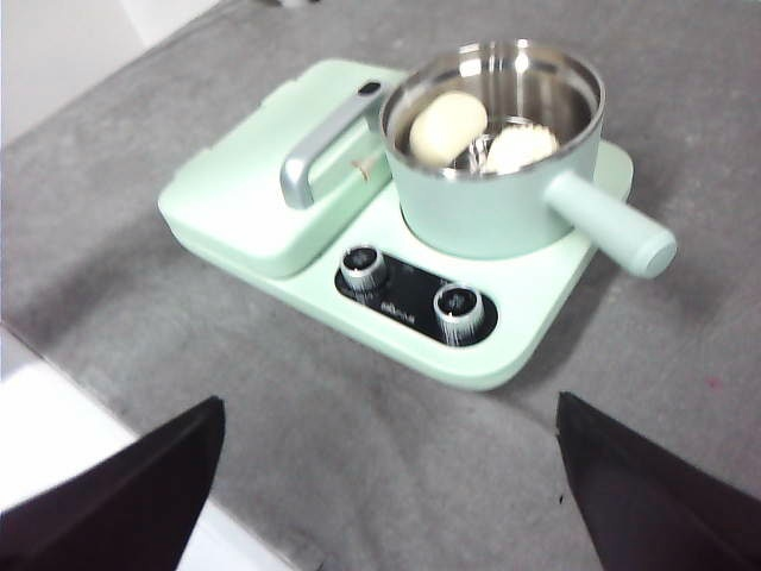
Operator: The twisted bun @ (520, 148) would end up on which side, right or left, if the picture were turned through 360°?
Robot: right
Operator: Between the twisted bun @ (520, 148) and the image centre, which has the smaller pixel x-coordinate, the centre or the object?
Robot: the centre
